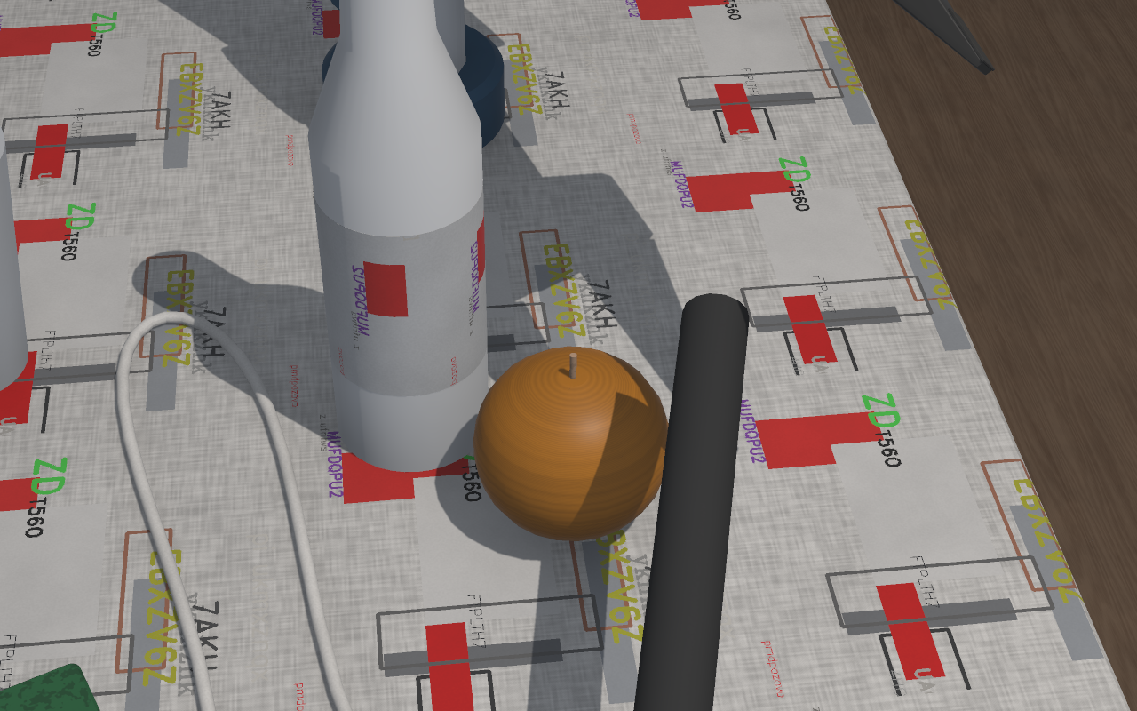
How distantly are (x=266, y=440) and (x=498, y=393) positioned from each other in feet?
0.372

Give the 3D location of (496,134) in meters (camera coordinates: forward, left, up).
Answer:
(0.869, 0.034, 0.104)

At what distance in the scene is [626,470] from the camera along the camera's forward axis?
64.5cm

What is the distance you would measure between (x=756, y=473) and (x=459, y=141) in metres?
0.182

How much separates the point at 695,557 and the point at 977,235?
167.4 cm

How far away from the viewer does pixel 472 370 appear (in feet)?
2.268

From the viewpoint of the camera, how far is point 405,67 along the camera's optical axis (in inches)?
23.75

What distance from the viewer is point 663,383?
0.748m

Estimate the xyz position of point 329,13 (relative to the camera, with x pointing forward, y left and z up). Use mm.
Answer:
(955, 124, 177)

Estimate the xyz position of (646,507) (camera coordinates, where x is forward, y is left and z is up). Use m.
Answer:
(0.669, -0.028, -0.055)

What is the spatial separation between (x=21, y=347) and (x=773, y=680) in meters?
0.330

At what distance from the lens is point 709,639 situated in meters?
0.523

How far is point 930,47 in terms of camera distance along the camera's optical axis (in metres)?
2.437

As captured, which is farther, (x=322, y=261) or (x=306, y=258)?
(x=306, y=258)

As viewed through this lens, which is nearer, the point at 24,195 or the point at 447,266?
the point at 447,266

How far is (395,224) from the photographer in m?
0.629

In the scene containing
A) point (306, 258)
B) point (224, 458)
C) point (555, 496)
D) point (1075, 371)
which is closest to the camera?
point (555, 496)

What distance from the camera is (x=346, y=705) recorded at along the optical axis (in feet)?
2.037

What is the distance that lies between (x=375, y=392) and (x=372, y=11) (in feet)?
0.508

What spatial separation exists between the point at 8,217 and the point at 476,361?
0.613 ft

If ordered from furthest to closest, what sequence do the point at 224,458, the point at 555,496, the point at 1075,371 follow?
the point at 1075,371, the point at 224,458, the point at 555,496

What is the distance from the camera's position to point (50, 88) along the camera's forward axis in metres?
0.901

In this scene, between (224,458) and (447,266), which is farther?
(224,458)
